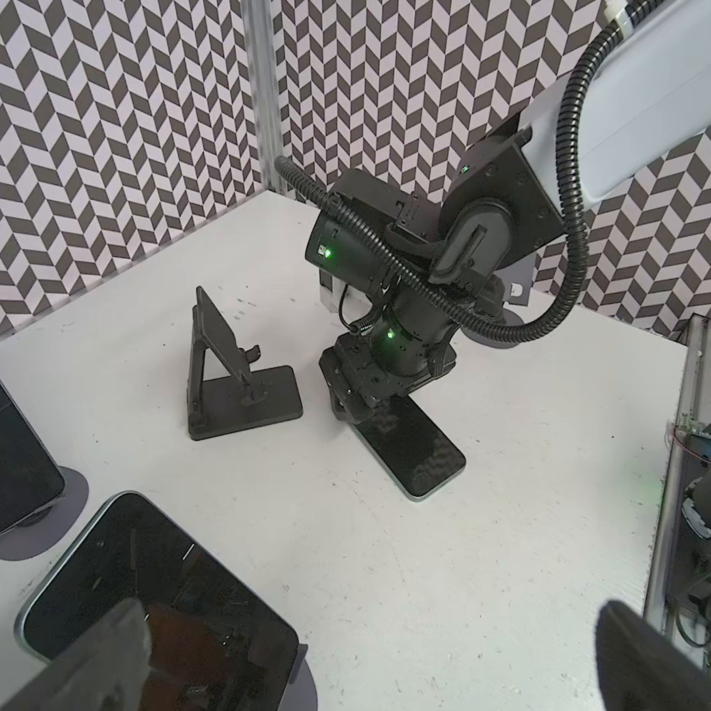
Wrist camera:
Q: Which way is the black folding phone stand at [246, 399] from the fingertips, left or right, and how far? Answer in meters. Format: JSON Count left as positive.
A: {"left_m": 0.113}
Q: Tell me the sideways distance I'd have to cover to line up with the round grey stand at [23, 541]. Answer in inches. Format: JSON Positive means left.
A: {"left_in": 10.9}
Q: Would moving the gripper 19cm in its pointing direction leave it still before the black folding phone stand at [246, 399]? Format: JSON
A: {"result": true}
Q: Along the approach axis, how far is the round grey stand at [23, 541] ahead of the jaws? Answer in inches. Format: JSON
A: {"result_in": 8.6}
